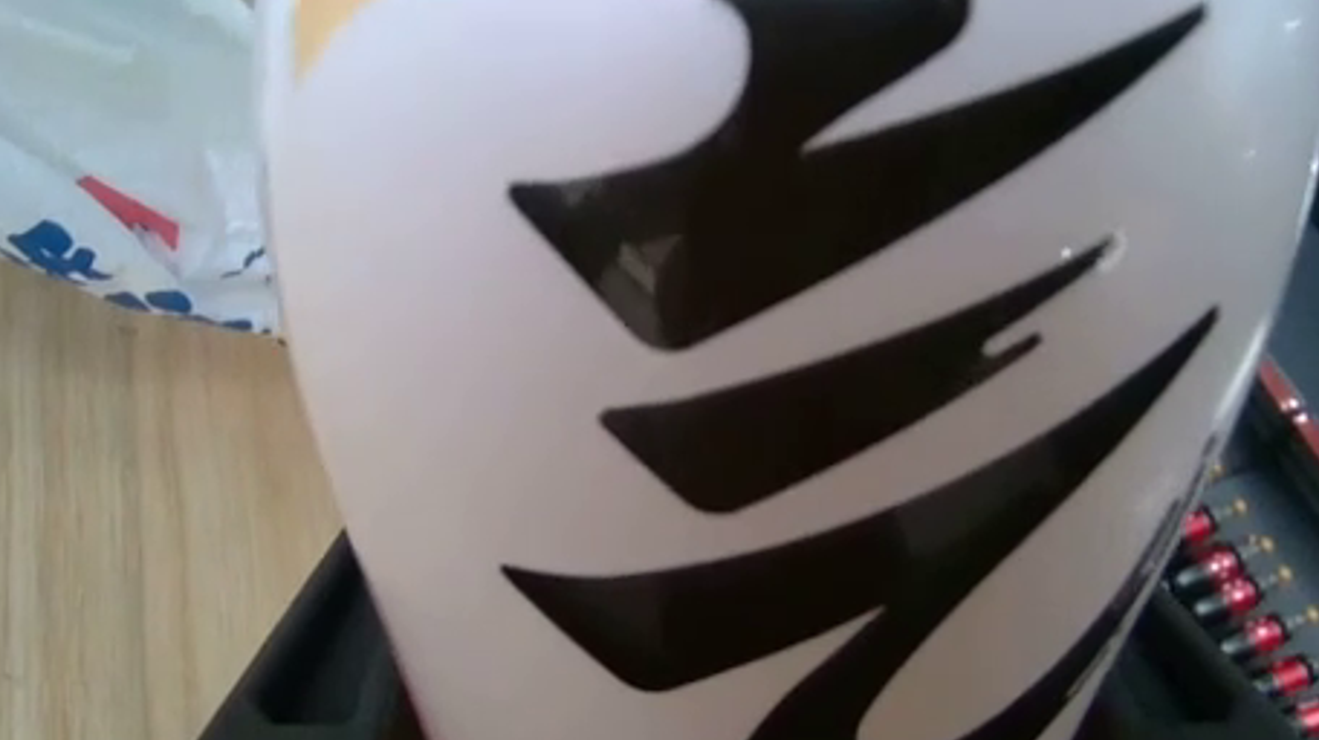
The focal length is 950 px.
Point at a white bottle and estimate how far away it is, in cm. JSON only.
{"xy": [785, 247], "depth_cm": 5.0}
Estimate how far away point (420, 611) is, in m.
0.069
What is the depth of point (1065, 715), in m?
0.074
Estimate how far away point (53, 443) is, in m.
0.208
